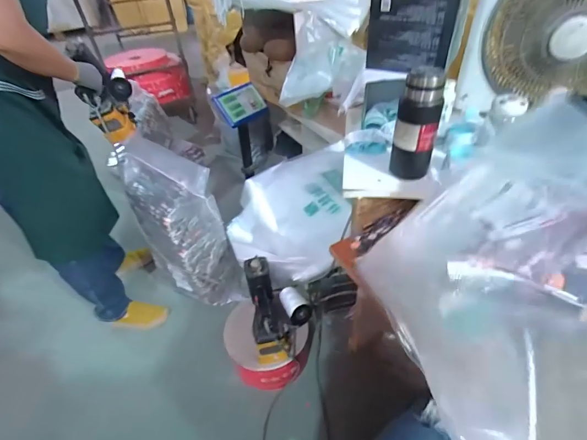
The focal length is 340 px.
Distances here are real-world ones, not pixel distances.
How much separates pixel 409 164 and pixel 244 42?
44.30 inches

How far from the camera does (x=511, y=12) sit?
72.8 cm

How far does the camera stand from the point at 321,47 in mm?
1232

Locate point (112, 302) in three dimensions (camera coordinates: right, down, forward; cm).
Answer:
(-61.5, 27.9, 115.8)

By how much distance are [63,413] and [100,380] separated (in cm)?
16.2

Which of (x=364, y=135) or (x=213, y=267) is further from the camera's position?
(x=213, y=267)

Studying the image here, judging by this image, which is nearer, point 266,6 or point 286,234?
point 286,234

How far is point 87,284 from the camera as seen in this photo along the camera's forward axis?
1.092 meters

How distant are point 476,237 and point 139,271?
4.152 feet

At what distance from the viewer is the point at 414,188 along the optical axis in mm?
708

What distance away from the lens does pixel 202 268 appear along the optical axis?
3.727ft

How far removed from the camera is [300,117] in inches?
61.09

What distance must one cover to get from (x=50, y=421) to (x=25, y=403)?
10.6cm

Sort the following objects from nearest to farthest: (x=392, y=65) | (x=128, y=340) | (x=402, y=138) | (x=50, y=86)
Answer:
1. (x=402, y=138)
2. (x=392, y=65)
3. (x=50, y=86)
4. (x=128, y=340)

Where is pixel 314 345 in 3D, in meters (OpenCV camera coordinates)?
(0.069, 0.419, 1.137)

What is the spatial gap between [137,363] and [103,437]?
26.7 cm

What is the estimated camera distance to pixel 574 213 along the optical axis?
349mm

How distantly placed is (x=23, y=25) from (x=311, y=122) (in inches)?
39.63

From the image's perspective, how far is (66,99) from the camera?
1.182m

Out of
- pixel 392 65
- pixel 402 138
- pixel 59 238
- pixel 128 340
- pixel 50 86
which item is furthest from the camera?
pixel 128 340

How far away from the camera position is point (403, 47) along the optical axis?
2.334 ft

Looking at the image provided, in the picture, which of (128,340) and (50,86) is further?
(128,340)

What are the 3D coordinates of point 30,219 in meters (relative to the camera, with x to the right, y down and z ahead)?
(-0.719, -0.001, 0.933)
